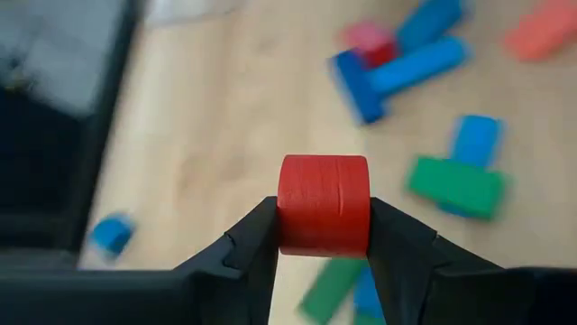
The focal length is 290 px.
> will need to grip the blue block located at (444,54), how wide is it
2.6 centimetres.
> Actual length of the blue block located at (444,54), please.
8.0 centimetres.
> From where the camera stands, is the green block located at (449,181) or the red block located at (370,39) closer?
The green block.
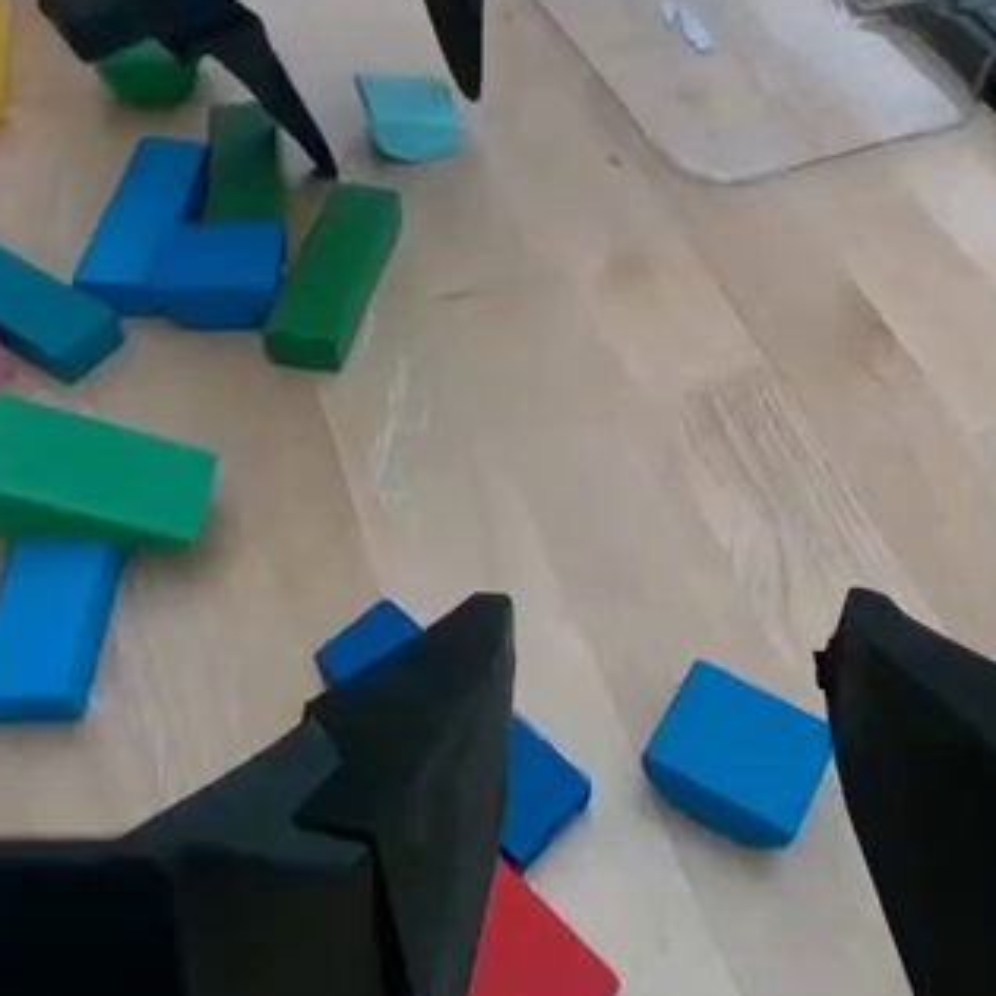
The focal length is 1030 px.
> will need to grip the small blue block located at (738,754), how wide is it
3.7 centimetres.
